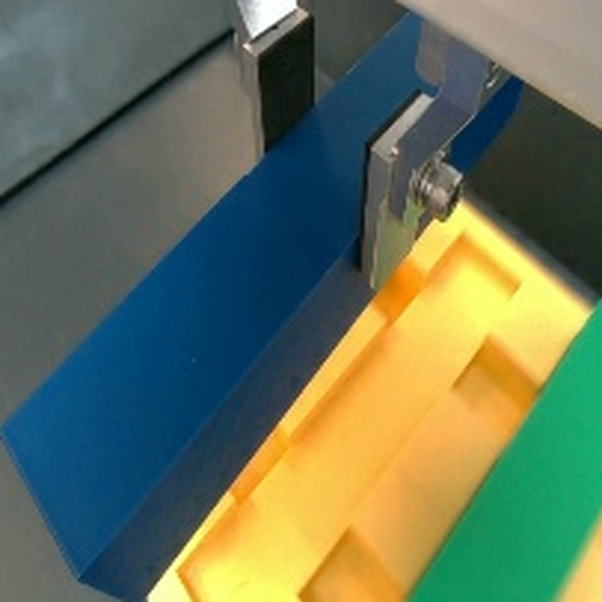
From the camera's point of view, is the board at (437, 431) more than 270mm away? No.
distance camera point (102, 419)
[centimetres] Roughly 11.9cm.
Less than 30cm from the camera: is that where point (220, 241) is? Yes.
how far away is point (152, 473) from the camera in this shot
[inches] Roughly 4.4in.
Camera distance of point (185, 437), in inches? Roughly 4.6in.
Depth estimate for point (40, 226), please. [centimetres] Roughly 35.8cm.
